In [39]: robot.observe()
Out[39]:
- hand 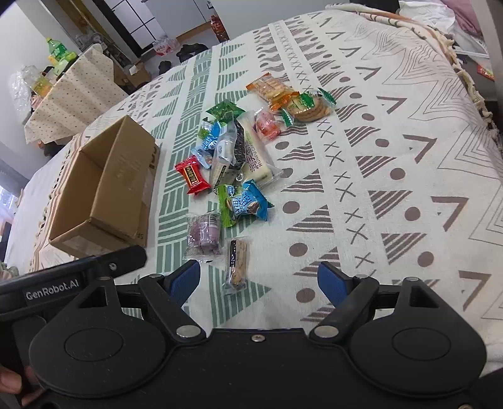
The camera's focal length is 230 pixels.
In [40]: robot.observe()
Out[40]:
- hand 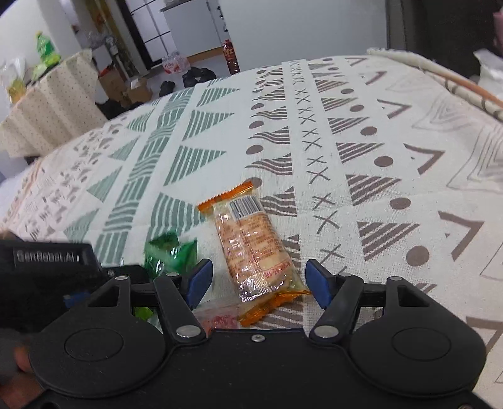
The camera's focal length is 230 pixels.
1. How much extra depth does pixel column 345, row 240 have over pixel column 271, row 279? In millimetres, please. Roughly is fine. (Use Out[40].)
Around 26 mm
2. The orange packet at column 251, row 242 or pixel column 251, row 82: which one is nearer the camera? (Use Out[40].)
The orange packet at column 251, row 242
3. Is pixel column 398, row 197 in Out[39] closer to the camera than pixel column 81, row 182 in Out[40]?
Yes
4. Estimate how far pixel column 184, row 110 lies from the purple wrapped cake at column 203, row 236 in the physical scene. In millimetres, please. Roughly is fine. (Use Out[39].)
Around 315 mm
